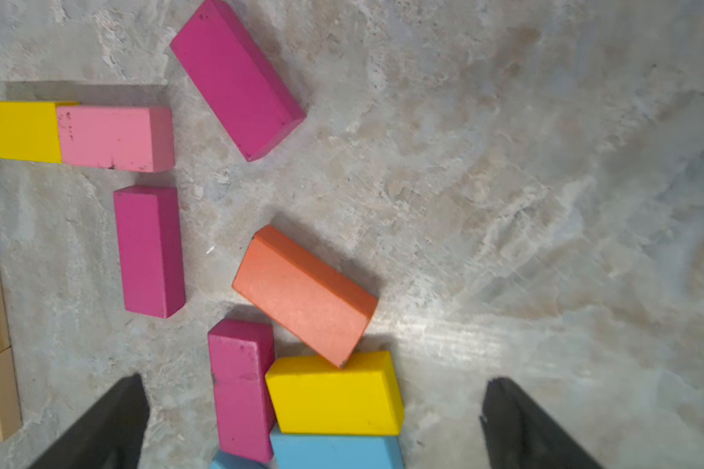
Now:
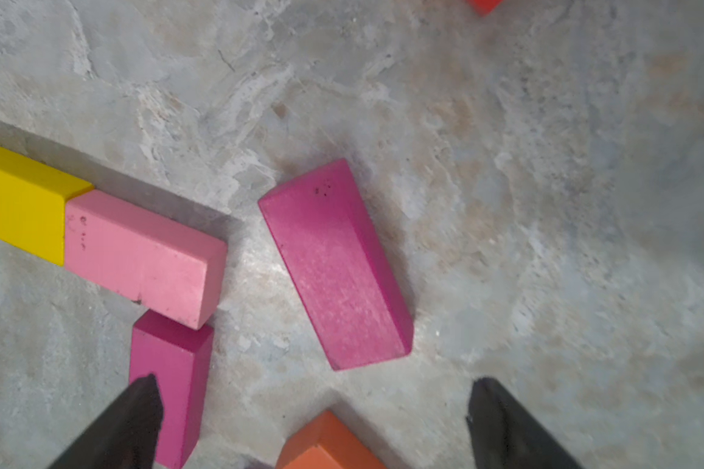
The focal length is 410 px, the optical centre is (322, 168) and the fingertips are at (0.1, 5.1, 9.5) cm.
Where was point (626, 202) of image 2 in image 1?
out of view
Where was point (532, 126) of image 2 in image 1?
out of view
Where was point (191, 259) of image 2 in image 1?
[138, 111]
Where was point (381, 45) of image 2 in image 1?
out of view
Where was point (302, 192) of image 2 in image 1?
[193, 23]
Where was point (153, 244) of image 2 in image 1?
[113, 112]
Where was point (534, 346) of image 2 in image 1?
[392, 95]
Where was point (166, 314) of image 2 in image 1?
[131, 169]
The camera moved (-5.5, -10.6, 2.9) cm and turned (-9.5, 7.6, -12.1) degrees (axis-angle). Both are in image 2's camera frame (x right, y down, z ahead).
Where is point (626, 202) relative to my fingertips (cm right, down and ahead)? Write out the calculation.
Match in image 1: out of view, so can't triangulate
Depth by eye ≈ 11.7 cm
Right of the camera = (x - centre x) · depth / focal length = (626 - 322) · 11.7 / 410 = 8.7 cm
Down from the camera = (y - centre y) · depth / focal length = (202 - 168) · 11.7 / 410 = 1.0 cm
Offset = (right, down, depth) - fingertips = (8.7, 1.0, 11.7) - (0.1, 5.1, 9.5) = (8.6, -4.1, 2.2) cm
Would the fingertips close on that exact spot? no
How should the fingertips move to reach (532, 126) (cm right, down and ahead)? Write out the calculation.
Match in image 1: out of view, so can't triangulate
Depth by eye ≈ 12.0 cm
Right of the camera = (x - centre x) · depth / focal length = (532 - 322) · 12.0 / 410 = 6.1 cm
Down from the camera = (y - centre y) · depth / focal length = (126 - 168) · 12.0 / 410 = -1.2 cm
Offset = (right, down, depth) - fingertips = (6.1, -1.2, 12.0) - (0.1, 5.1, 9.5) = (6.0, -6.3, 2.5) cm
Would the fingertips close on that exact spot? no
